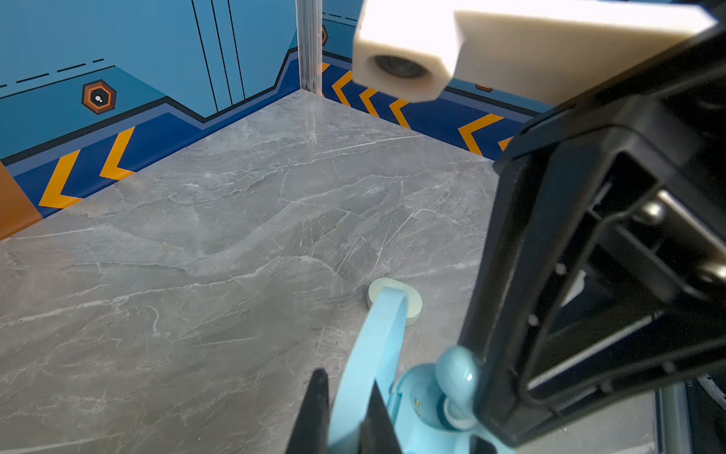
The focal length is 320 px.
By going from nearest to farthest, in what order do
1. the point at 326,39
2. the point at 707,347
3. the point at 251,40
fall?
the point at 707,347, the point at 251,40, the point at 326,39

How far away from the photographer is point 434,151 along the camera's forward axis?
606mm

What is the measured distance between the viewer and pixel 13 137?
0.38 m

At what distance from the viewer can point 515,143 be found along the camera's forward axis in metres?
0.14

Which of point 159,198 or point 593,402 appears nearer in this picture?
point 593,402

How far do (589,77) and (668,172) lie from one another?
37mm

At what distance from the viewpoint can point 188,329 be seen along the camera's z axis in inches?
13.20

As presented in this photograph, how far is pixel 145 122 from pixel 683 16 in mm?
629

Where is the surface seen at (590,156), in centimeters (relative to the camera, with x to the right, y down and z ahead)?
(5.6, -1.7, 8.2)

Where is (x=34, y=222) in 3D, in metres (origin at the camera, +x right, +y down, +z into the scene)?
(-0.474, -0.005, 0.431)

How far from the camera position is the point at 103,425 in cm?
27.2

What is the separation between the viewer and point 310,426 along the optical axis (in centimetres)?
7.1

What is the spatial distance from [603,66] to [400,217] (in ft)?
1.26

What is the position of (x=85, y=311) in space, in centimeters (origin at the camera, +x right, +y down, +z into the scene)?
(-30.2, 8.6, 33.6)

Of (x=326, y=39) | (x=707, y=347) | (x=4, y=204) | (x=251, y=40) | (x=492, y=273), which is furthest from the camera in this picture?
(x=326, y=39)

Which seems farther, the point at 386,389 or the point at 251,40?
the point at 251,40

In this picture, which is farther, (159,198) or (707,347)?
(159,198)

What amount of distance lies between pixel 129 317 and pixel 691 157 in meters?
0.43

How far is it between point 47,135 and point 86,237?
0.15 m

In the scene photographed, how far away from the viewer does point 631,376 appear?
0.09m

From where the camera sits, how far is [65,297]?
34.4cm

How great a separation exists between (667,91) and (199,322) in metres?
0.38

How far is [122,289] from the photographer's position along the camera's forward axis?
1.173 feet
